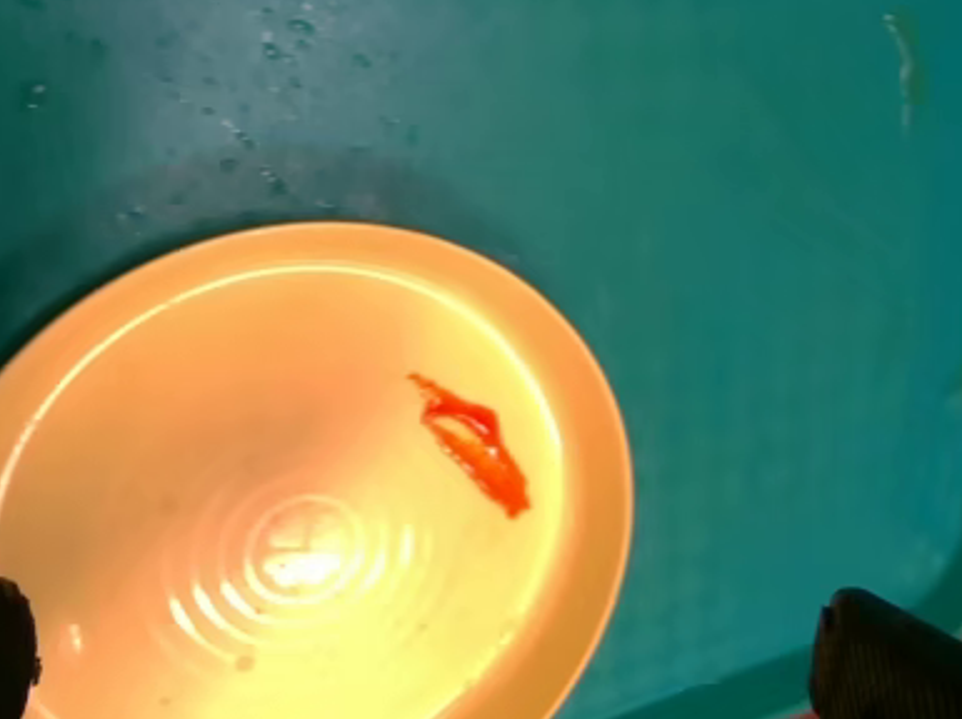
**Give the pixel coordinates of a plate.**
(273, 535)

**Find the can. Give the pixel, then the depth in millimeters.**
The camera can't see the can from here.

